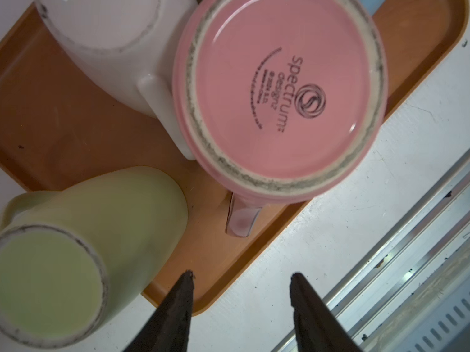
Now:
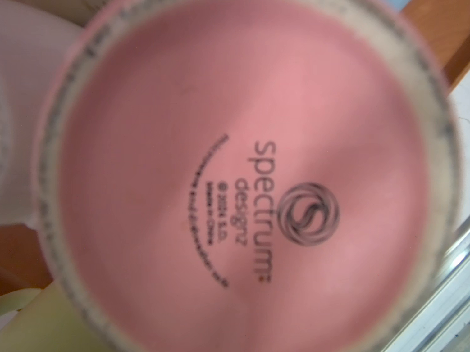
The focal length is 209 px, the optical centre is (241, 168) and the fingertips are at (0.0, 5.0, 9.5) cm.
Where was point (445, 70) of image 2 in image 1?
[416, 71]
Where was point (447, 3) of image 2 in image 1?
[420, 23]
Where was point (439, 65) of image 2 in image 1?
[412, 66]
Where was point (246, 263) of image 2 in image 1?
[273, 119]
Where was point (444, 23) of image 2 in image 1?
[418, 37]
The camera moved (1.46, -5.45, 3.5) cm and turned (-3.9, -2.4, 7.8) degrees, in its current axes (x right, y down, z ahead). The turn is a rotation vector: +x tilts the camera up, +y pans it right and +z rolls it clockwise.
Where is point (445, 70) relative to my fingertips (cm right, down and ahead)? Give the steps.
Match in image 1: (416, 71)
Lens distortion: small
With the camera's turn undone = (416, 71) rotated by (3.9, 2.4, -7.8) degrees = (422, 23)
Shift in y = 23 − 70 = -47 px
Pixels from centre = 23 − 168 = -145 px
Depth = (focal length × move down − pixels from centre × move ahead) ÷ shift = (209 × (-5.45) − (-145) × 3.5) ÷ (-47) = (-1139.05 − (-507.5)) ÷ (-47) = -631.55 ÷ (-47) = 13.4 cm
Right of the camera ≈ 13.2 cm
Down from the camera ≈ -5.9 cm
From the fingertips = (right, down, depth) − fingertips = (13.2, -5.9, 13.4) − (0.0, 5.0, 9.5) = (13.2, -10.9, 3.9) cm
Between the fingers? no
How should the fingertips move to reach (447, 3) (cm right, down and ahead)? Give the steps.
Match in image 1: (420, 23)
Lens distortion: small, but non-square pixels can throw off triangulation
Depth by eye ≈ 13.7 cm
Right of the camera ≈ 13.6 cm
Down from the camera ≈ -10.2 cm
From the fingertips = (right, down, depth) − fingertips = (13.6, -10.2, 13.7) − (0.0, 5.0, 9.5) = (13.6, -15.2, 4.2) cm
Between the fingers? no
